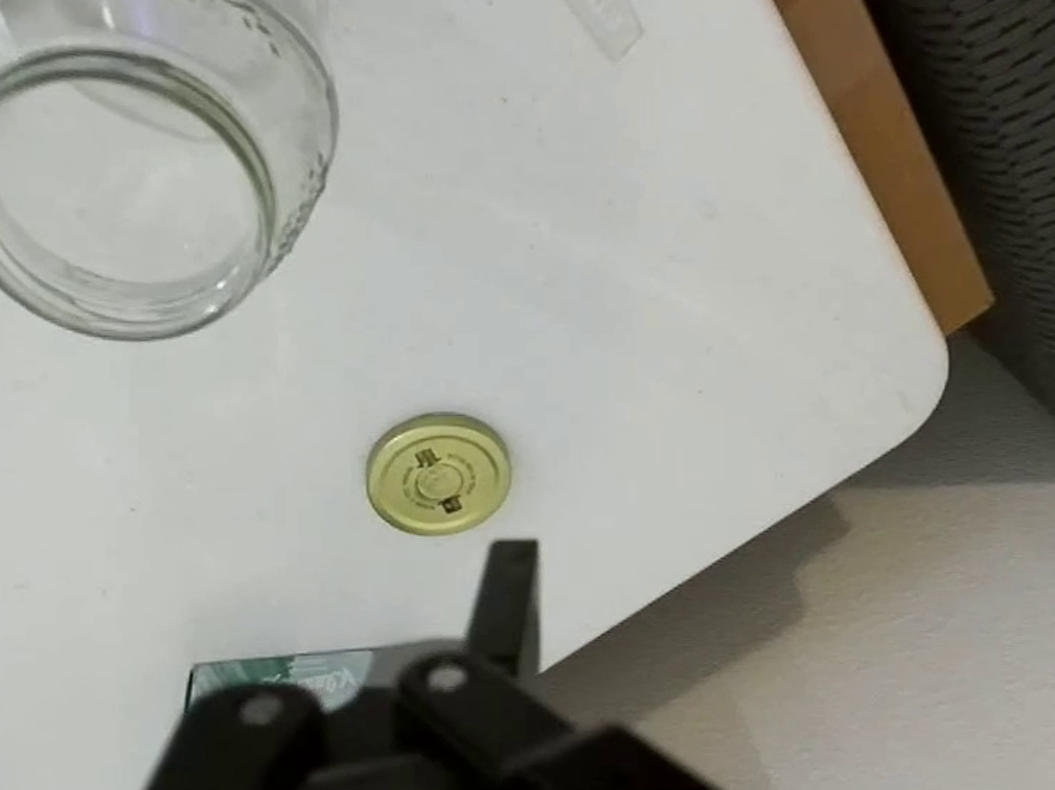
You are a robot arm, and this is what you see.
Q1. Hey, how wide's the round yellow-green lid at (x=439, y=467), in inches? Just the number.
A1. 2.5

